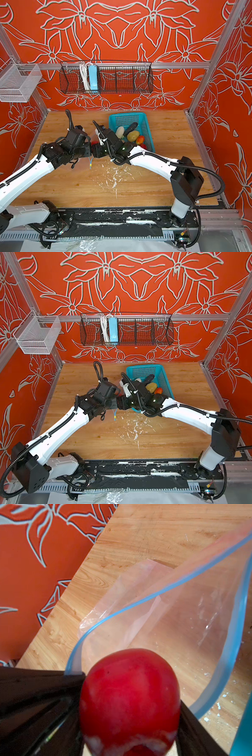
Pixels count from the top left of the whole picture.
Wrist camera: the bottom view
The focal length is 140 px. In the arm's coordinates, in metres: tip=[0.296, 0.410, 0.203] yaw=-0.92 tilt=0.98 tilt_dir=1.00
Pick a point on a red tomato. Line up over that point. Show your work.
Red tomato: pixel (130, 689)
Going straight down, the gripper lands at: (129, 706)
Offset right in the picture ≈ 0.017 m
Offset up in the picture ≈ 0.009 m
Picture right, in the arm's axes = (cos(yaw), sin(yaw)) = (cos(-0.92), sin(-0.92)) = (0.606, -0.796)
Picture up, in the arm's axes = (-sin(yaw), cos(yaw)) = (0.796, 0.606)
Move = offset right × picture right + offset up × picture up = 0.017 × (0.606, -0.796) + 0.009 × (0.796, 0.606) = (0.017, -0.008) m
New position = tip + move = (0.296, 0.410) + (0.017, -0.008) = (0.313, 0.402) m
Length of the move = √(0.017² + (-0.008)²) = 0.019 m
Lined up before the move (within 0.02 m)? 0.019 < 0.02, so yes
